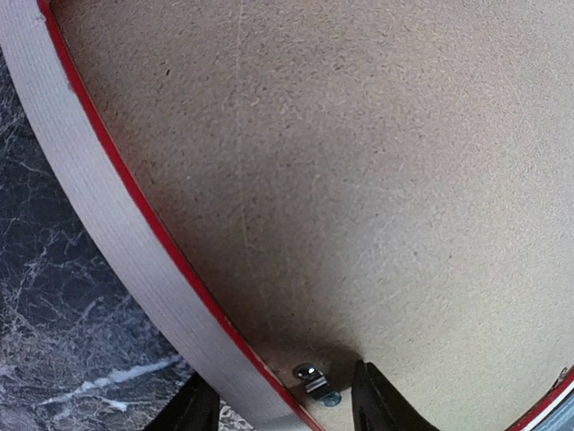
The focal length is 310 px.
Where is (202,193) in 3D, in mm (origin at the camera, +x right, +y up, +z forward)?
(-20, 6, 78)

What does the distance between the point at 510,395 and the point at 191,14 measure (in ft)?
0.748

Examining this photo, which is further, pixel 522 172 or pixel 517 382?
pixel 517 382

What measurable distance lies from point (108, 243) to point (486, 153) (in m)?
0.115

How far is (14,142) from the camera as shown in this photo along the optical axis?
73mm

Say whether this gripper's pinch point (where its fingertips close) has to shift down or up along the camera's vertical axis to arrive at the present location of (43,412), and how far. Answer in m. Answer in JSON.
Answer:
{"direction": "down", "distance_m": 0.043}

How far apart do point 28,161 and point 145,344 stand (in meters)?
0.074

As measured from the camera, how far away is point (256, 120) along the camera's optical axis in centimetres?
7.5

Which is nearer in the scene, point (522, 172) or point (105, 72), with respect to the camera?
point (105, 72)

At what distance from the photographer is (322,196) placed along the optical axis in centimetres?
8.2

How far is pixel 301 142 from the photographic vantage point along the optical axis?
0.078 meters

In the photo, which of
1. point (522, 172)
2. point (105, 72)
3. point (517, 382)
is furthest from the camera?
point (517, 382)

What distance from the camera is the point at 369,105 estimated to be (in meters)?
0.077

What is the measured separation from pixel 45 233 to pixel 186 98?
0.215 feet

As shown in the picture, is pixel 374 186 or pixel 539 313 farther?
pixel 539 313

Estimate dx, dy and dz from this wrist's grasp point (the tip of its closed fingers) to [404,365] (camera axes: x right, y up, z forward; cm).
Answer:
(4.5, -0.2, 0.8)

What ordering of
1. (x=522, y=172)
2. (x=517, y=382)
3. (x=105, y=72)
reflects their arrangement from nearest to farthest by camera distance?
(x=105, y=72), (x=522, y=172), (x=517, y=382)

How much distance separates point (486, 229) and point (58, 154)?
0.132m

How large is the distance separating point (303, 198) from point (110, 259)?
5.3 cm

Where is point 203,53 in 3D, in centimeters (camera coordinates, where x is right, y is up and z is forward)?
(-1.9, 4.2, 6.9)

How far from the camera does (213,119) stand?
2.92 inches

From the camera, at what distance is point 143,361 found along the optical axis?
0.319 feet

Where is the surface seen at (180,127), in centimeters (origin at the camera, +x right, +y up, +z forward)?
(-2.5, 2.3, 7.4)

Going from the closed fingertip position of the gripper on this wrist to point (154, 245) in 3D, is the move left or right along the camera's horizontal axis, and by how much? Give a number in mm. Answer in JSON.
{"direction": "left", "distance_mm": 33}

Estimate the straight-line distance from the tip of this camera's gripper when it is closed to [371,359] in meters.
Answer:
0.031

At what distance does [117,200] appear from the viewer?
0.067m

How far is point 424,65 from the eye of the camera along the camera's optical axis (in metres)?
0.076
